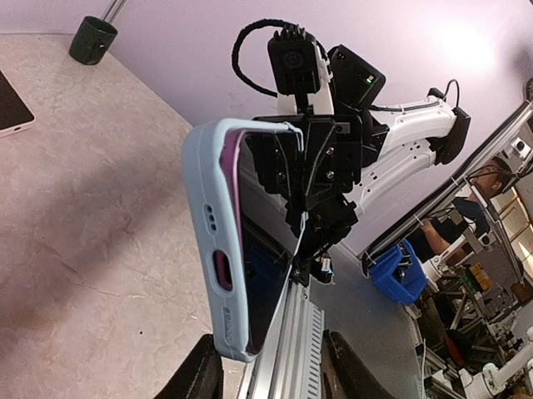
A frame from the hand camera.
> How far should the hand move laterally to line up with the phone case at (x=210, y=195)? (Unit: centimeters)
left 1.4
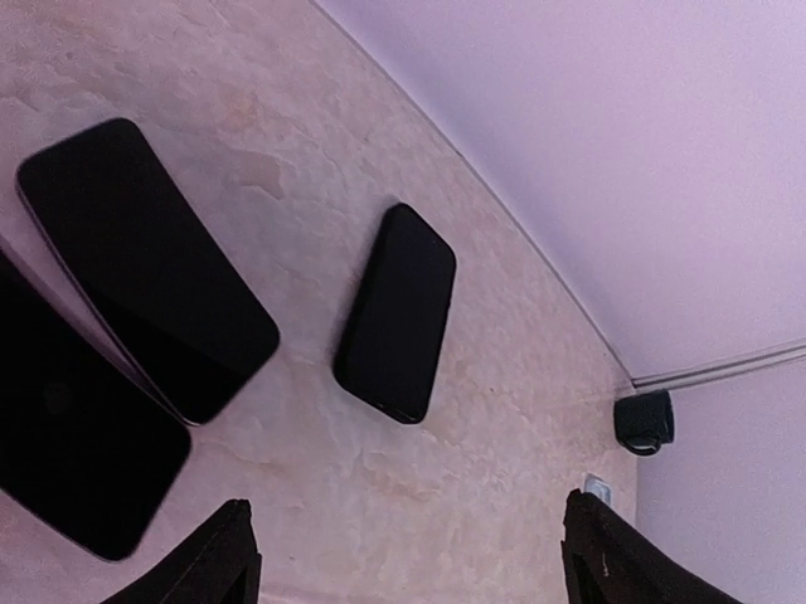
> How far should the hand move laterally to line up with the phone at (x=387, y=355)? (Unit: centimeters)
left 1.1
